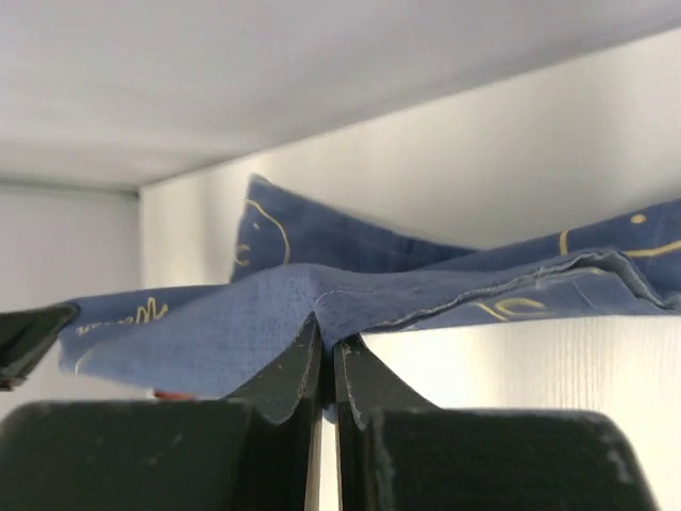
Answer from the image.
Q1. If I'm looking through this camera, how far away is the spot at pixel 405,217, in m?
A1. ~0.400 m.

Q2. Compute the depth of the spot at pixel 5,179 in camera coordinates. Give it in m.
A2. ~0.706 m.

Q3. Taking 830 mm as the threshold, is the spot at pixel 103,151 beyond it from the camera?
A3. No.

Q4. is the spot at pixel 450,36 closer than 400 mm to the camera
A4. Yes.

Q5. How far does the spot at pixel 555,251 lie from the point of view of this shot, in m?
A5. ~0.301 m.

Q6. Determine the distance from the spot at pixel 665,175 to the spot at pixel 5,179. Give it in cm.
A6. ~90.3 cm.

